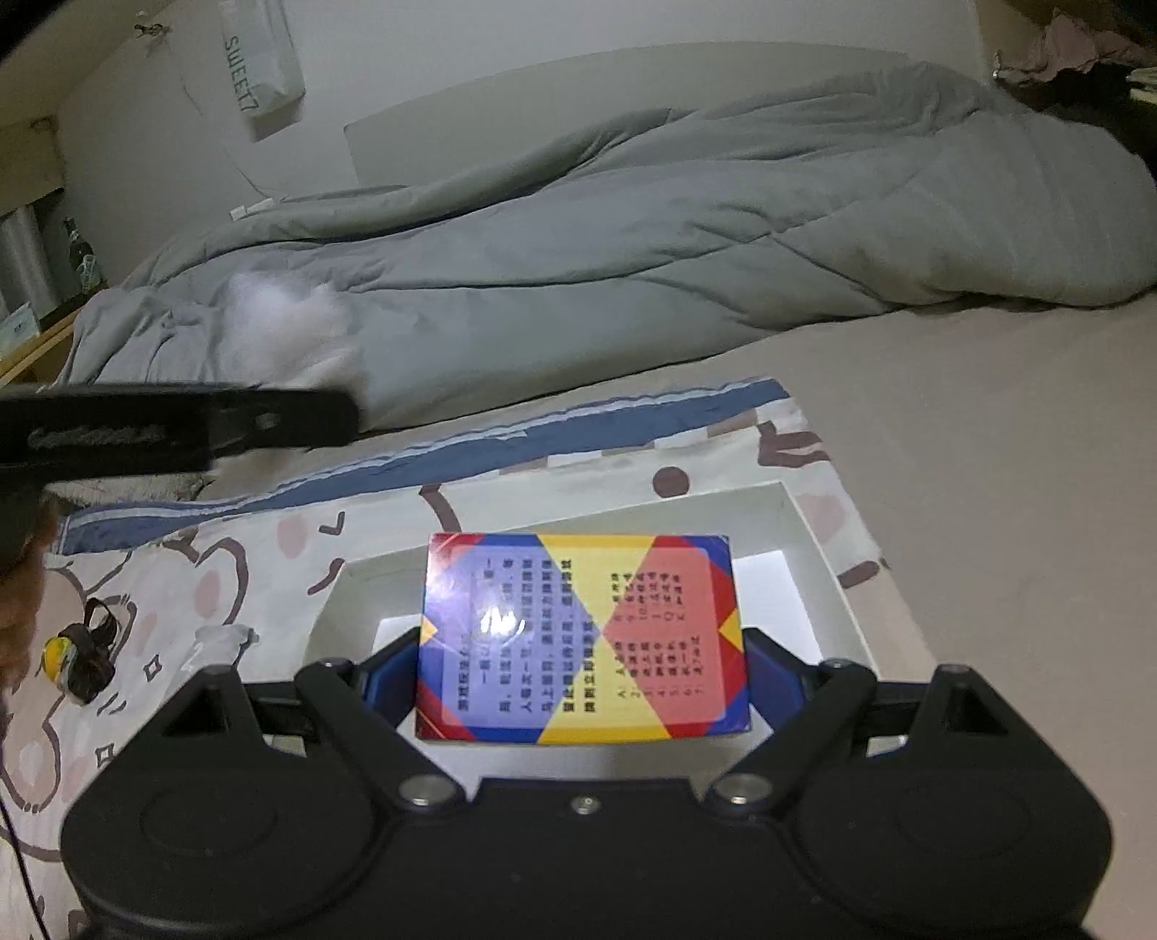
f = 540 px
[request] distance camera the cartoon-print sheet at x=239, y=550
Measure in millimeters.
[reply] 392
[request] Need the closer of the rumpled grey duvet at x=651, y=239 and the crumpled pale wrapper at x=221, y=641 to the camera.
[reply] crumpled pale wrapper
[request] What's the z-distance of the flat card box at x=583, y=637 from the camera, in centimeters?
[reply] 12.3
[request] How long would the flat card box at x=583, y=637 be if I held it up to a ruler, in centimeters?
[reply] 7.7
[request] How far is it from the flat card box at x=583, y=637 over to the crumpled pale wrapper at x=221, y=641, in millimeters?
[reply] 353
